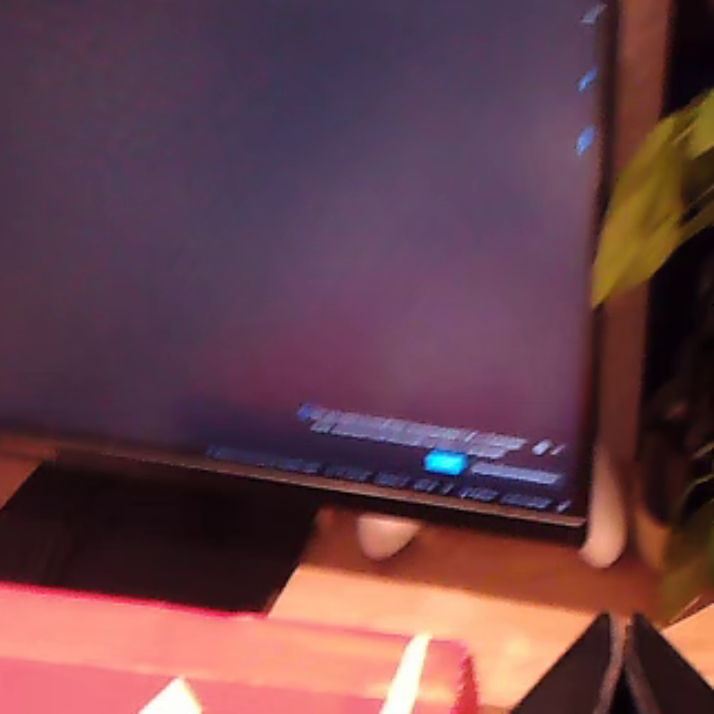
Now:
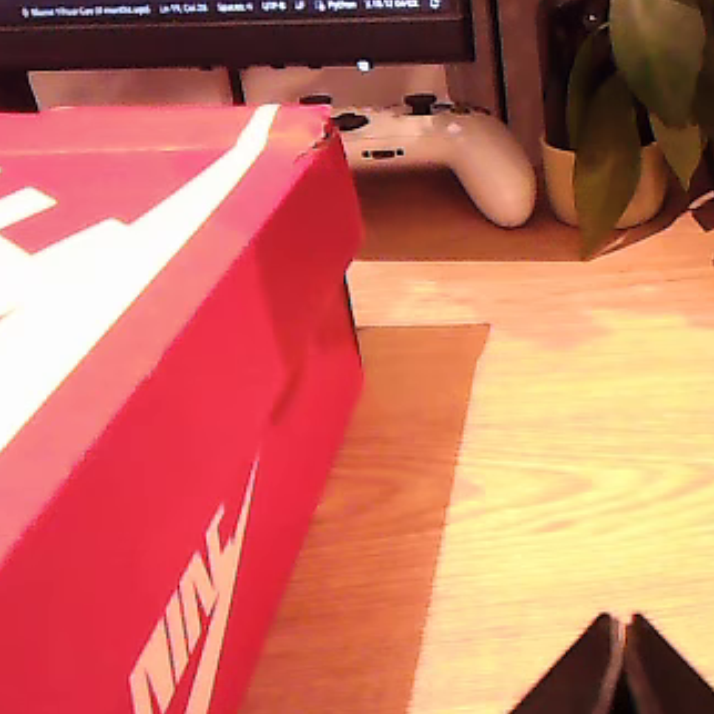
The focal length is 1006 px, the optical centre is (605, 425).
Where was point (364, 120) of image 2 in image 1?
hidden
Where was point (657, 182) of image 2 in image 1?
out of view
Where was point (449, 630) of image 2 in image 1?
out of view
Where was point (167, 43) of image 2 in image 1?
[328, 494]
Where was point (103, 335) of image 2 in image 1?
out of view
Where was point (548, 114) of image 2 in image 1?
[644, 488]
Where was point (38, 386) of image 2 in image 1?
out of view
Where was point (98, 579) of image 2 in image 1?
out of view
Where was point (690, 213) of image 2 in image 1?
out of view
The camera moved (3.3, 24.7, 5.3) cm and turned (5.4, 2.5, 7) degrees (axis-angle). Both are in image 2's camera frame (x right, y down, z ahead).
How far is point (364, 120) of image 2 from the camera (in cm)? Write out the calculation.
In image 1: hidden, so can't triangulate
Estimated depth ≈ 54.0 cm
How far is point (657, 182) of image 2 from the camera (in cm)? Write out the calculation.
In image 1: out of view, so can't triangulate
Estimated depth ≈ 52.2 cm
